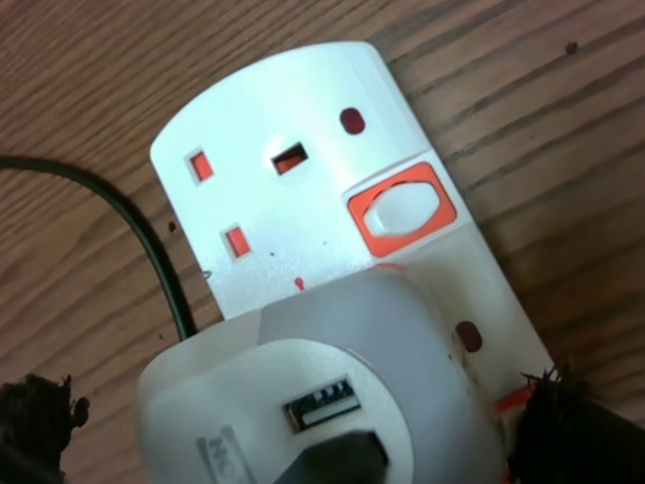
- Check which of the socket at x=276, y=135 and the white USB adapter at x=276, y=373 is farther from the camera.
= socket
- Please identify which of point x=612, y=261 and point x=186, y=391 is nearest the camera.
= point x=186, y=391
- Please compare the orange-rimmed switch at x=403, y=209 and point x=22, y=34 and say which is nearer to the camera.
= orange-rimmed switch at x=403, y=209
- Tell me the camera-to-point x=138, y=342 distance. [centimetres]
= 16.0
